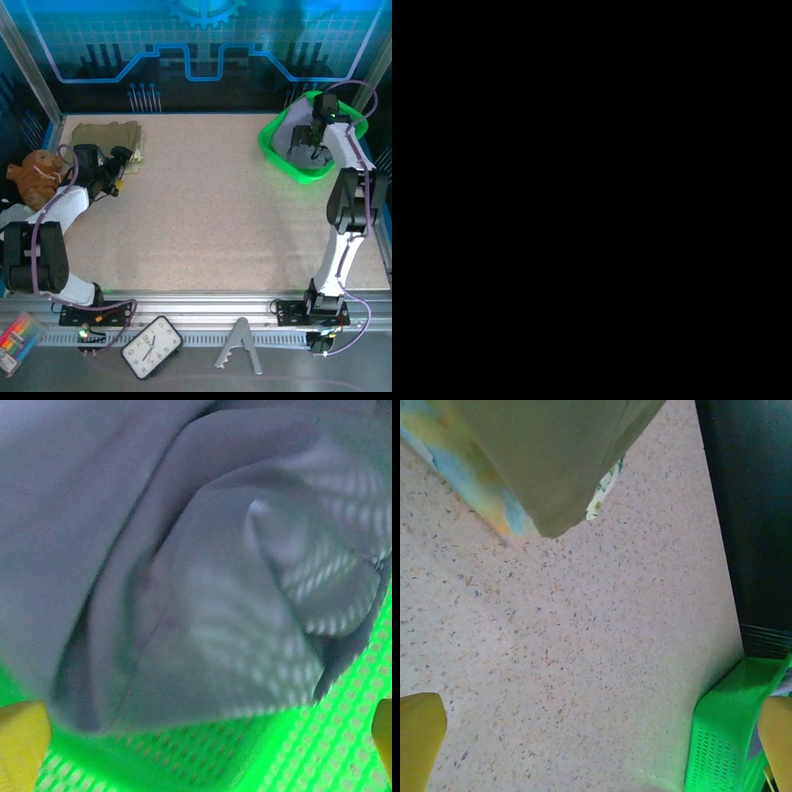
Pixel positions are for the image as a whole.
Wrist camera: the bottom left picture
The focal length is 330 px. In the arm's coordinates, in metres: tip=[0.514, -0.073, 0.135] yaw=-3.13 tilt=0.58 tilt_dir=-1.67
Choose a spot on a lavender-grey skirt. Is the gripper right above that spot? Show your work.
Lavender-grey skirt: at (171, 559)
Going straight down, the gripper lands at: (198, 680)
Error right in the picture ≈ -0.014 m
Error up in the picture ≈ 0.059 m
Picture right, in the arm's axes = (cos(yaw), sin(yaw)) = (cos(-3.13), sin(-3.13)) = (-1.000, -0.012)
Picture up, in the arm's axes = (-sin(yaw), cos(yaw)) = (0.012, -1.000)
Move = error right × picture right + error up × picture up = -0.014 × (-1.000, -0.012) + 0.059 × (0.012, -1.000) = (0.015, -0.059) m
Goal = tip + move = (0.514, -0.073) + (0.015, -0.059) = (0.529, -0.132) m
Length of the move = √(0.015² + (-0.059)²) = 0.061 m
Lined up (within 0.02 m)? 0.061 ≥ 0.02, so no
